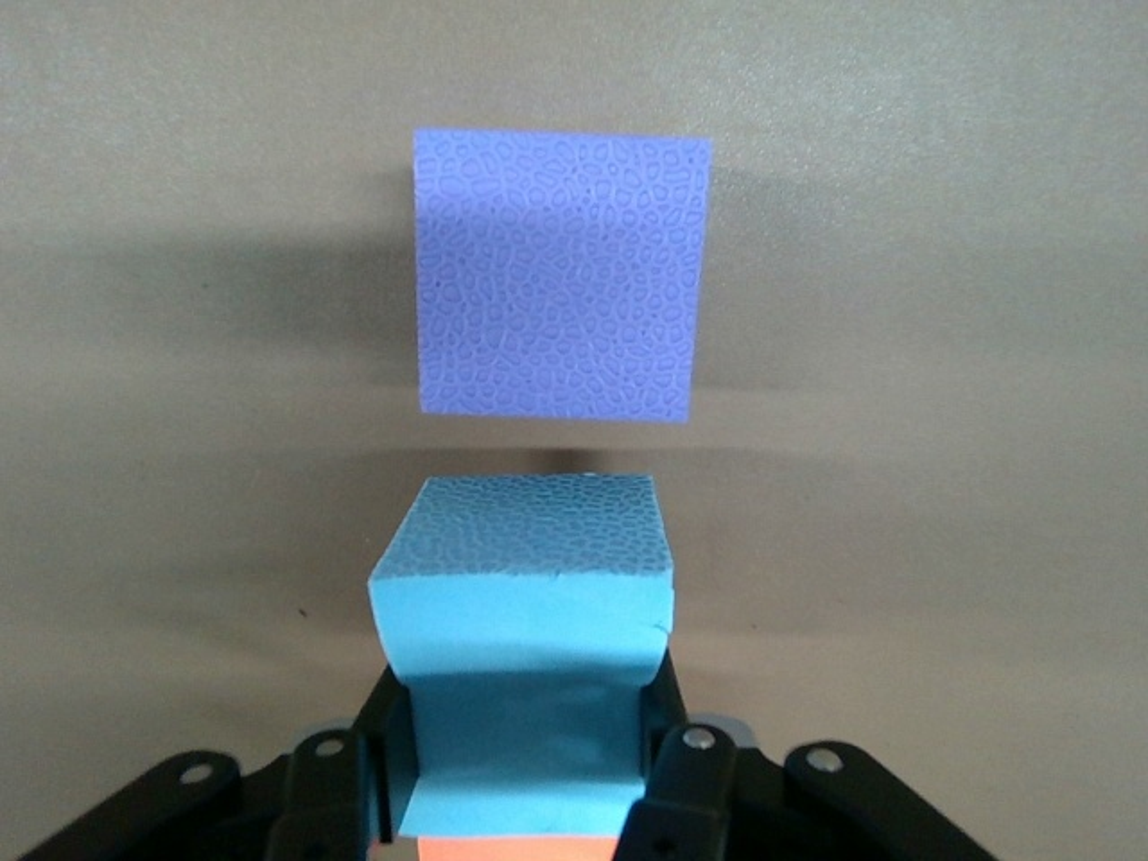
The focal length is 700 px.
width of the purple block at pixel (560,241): 5.9 centimeters
